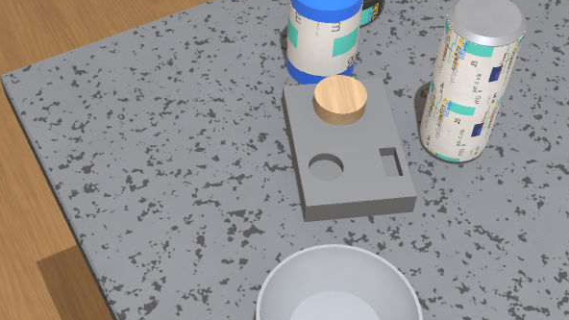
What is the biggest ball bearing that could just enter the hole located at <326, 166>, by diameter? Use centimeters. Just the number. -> 2.7
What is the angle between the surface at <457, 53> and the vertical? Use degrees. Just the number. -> 0
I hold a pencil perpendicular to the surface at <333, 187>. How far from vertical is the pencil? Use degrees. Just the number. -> 0
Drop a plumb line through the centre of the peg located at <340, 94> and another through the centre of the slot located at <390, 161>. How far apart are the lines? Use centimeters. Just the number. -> 6.7
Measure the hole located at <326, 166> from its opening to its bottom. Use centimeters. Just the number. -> 0.8
